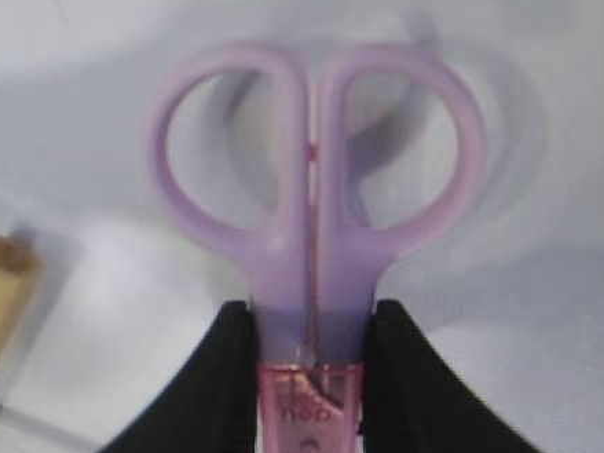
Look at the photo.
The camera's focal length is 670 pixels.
1. From the camera, how far is the pink scissors @ (314, 220)?
(1) 2.9 cm
(2) 5.8 cm
(3) 1.5 cm
(4) 11.6 cm
4
2. Who's farther from the camera here, the spot at (380, 14) or the spot at (152, 317)?
(1) the spot at (380, 14)
(2) the spot at (152, 317)
2
3. Checking: how far is the spot at (487, 4) from my camera right now?
(1) 10.6 cm
(2) 21.5 cm
1
4. I'd like the distance from the camera to the spot at (186, 134).
(1) 23.5 cm
(2) 11.6 cm
(3) 5.7 cm
(4) 47.6 cm
2
5. Let me check the distance from the spot at (380, 14) to the spot at (186, 134).
(1) 38.2 cm
(2) 3.8 cm
(3) 8.3 cm
(4) 17.8 cm
2
6. Determine whether the spot at (39, 263) is positioned at a distance of less than 7.4 cm from the camera.
(1) No
(2) Yes
1
7. What's the camera's distance to the spot at (57, 55)?
(1) 23.9 cm
(2) 11.2 cm
2
8. What's the straight distance from the spot at (487, 4) over to the pink scissors @ (314, 220)?
(1) 4.5 cm
(2) 1.5 cm
(3) 3.1 cm
(4) 2.2 cm
1
